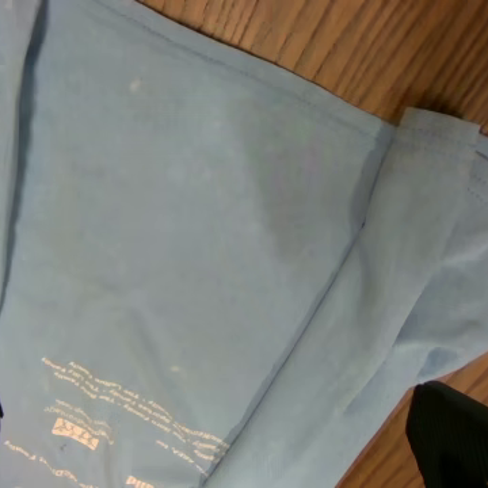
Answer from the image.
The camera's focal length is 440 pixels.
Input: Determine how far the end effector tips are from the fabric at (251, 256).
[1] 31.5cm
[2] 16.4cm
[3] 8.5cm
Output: [2] 16.4cm
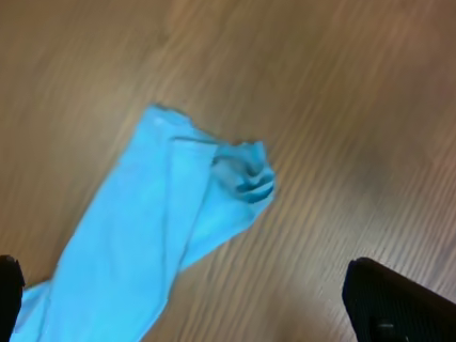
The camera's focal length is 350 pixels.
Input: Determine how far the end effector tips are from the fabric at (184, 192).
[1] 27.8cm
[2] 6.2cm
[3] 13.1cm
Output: [1] 27.8cm
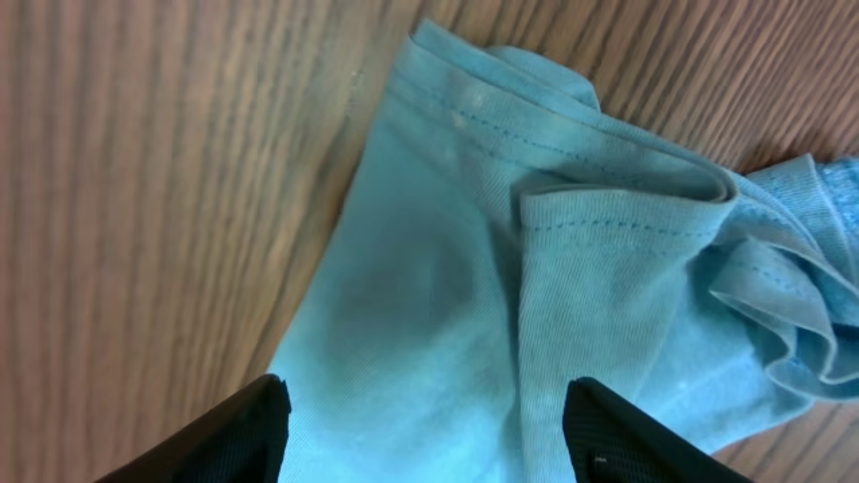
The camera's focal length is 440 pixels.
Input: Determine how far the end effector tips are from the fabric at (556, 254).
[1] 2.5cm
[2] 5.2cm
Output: [2] 5.2cm
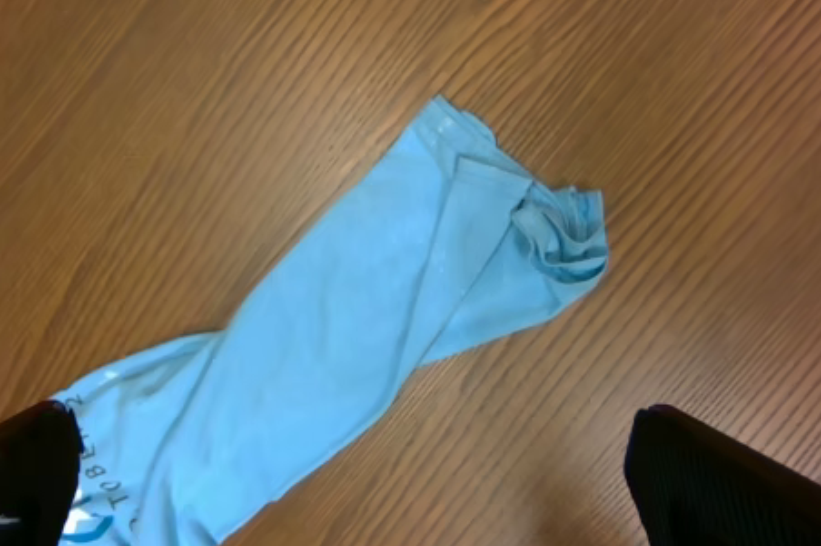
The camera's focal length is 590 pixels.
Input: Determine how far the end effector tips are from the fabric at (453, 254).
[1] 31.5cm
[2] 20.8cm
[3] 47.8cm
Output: [1] 31.5cm
